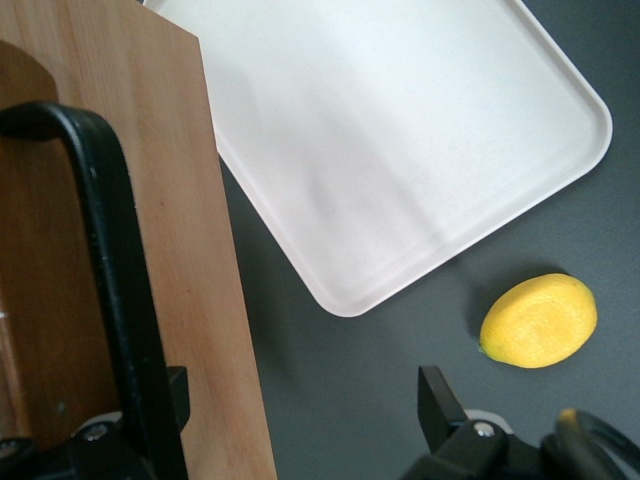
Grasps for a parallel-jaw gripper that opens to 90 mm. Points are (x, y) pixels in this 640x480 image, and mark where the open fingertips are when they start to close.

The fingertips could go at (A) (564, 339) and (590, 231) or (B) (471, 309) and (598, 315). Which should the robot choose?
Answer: B

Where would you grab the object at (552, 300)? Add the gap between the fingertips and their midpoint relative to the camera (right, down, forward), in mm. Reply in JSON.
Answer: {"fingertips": [[475, 298], [596, 336]], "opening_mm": 89, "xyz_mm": [163, 60, 299]}

